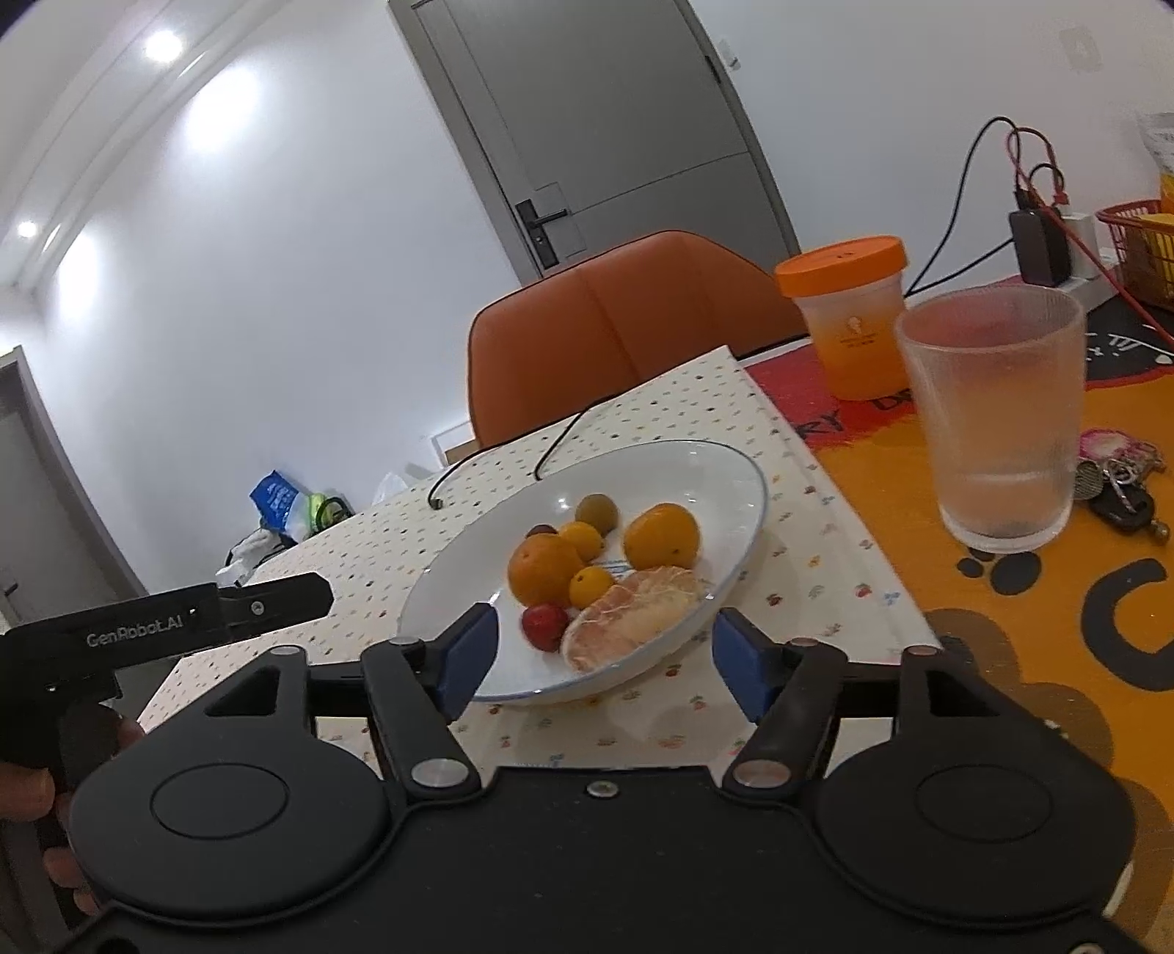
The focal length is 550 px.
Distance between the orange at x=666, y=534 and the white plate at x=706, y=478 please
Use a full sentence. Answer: As the crow flies, the orange at x=666, y=534 to the white plate at x=706, y=478 is 0.060 m.
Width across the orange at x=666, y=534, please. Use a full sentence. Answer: The width across the orange at x=666, y=534 works out to 0.037 m.
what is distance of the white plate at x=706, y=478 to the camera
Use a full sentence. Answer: The white plate at x=706, y=478 lies at roughly 0.306 m from the camera.
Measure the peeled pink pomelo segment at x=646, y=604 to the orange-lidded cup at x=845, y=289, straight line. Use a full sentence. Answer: The segment joining the peeled pink pomelo segment at x=646, y=604 and the orange-lidded cup at x=845, y=289 has a length of 0.249 m.
